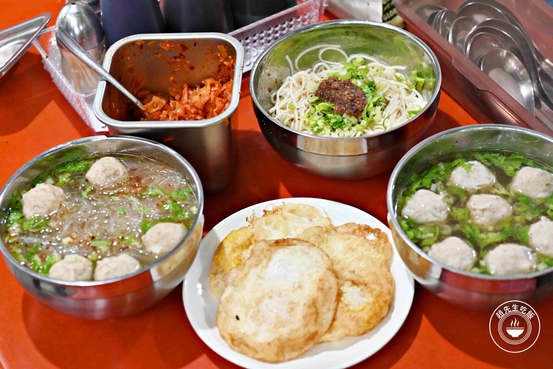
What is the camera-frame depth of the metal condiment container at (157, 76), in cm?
105.5
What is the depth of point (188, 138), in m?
1.008
